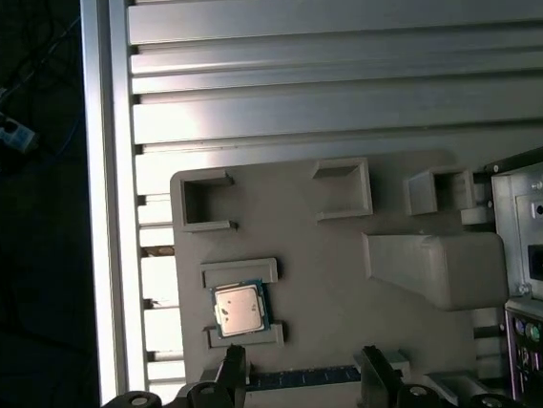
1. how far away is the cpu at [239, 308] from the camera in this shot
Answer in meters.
0.266
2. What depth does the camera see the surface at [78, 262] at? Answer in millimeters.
1107
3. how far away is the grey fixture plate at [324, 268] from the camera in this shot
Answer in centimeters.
28.1
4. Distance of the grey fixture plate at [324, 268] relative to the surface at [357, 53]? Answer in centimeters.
17.0
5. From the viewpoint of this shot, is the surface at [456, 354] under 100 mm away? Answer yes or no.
no
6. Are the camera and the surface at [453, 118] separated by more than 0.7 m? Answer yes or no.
no
